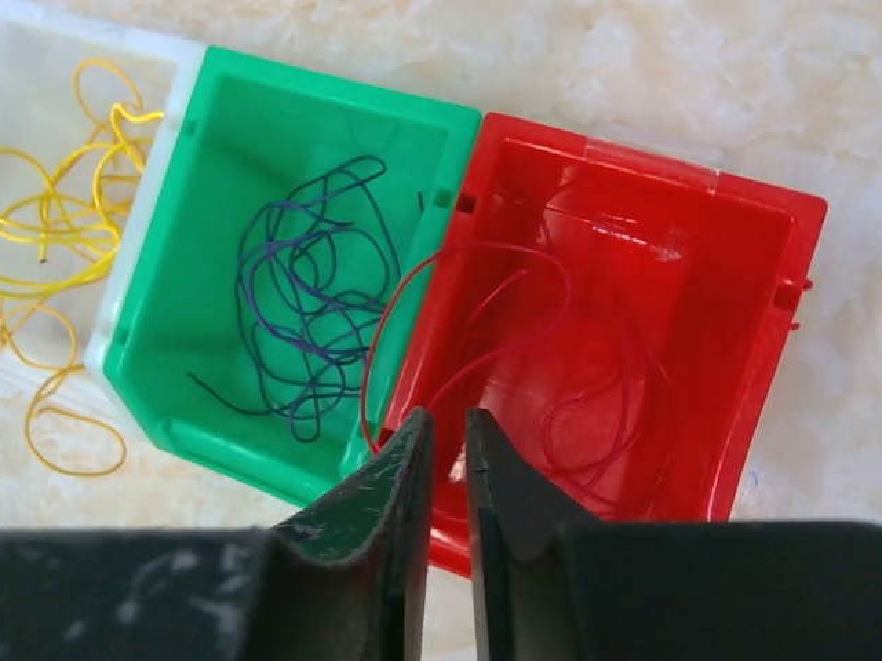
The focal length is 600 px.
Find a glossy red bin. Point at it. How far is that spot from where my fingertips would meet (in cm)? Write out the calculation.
Where the fingertips would meet: at (451, 416), depth ≈ 14.9 cm
Glossy red bin: at (623, 391), depth ≈ 27.3 cm
Ahead = object depth - fingertip depth = 27.3 - 14.9 = 12.4 cm
Right of the fingertips ≈ 7.5 cm
Down from the fingertips ≈ 0.6 cm
Distance = √(ahead² + right² + down²) = √(12.4² + 7.5² + 0.6²) = 14.5 cm
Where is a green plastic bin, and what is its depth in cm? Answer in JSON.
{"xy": [283, 120], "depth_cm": 26.1}
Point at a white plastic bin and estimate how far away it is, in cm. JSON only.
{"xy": [14, 109], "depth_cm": 28.2}
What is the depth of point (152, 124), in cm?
31.1
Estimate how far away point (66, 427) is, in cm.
33.8
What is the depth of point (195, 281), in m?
0.26
